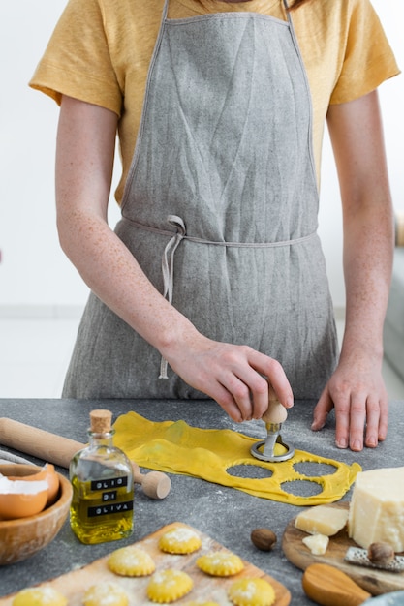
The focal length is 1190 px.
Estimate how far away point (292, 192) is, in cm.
181.4
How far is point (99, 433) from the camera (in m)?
1.275
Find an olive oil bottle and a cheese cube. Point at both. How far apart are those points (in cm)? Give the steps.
Olive oil bottle: at (101, 486), depth ≈ 127.4 cm
Cheese cube: at (322, 520), depth ≈ 128.8 cm
Gap across the image ≈ 24.1 cm
Depth gap = 128.8 - 127.4 = 1.4 cm
Total distance = √(gap across the image² + depth gap²) = √(24.1² + 1.4²) = 24.1 cm
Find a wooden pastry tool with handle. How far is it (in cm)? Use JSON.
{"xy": [272, 433], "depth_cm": 151.8}
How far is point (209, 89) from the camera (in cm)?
175.8
